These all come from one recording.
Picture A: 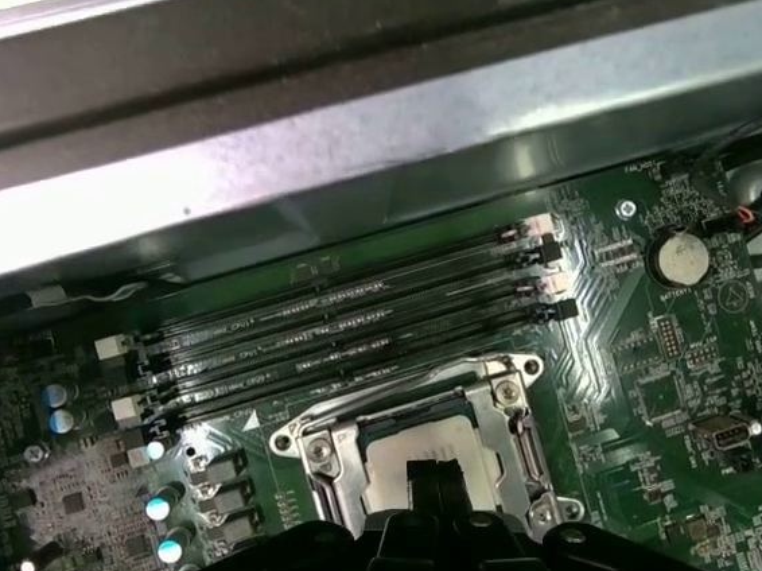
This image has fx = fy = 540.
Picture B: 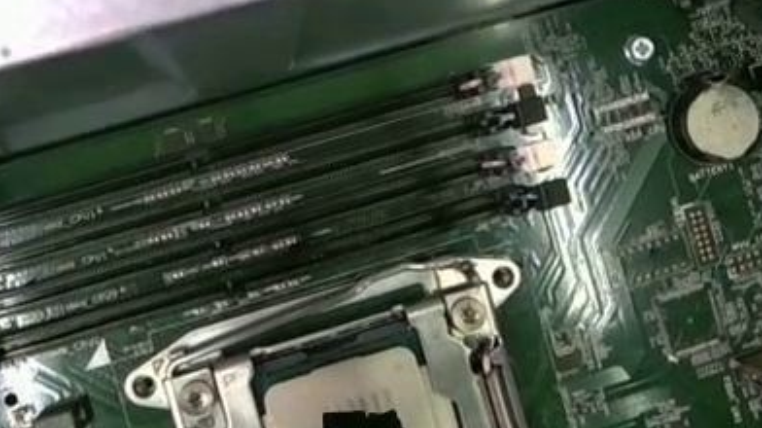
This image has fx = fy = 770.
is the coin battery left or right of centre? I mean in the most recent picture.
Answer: Right
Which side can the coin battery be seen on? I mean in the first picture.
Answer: Right
